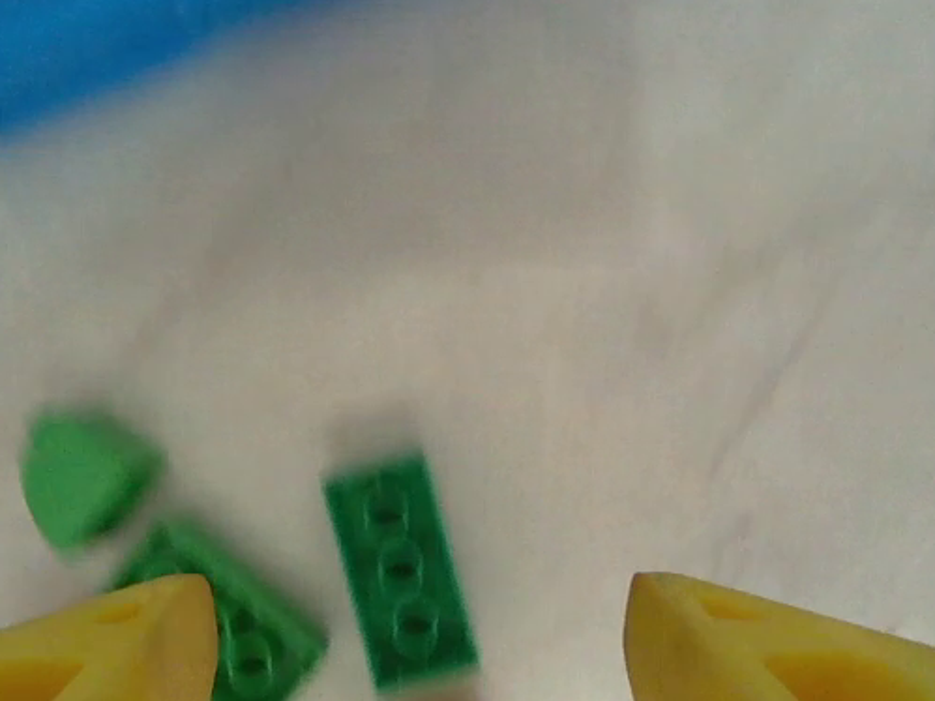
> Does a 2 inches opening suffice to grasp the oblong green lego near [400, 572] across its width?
yep
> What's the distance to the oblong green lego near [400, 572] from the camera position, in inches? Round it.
8 inches
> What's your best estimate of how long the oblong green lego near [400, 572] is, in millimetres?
63 millimetres
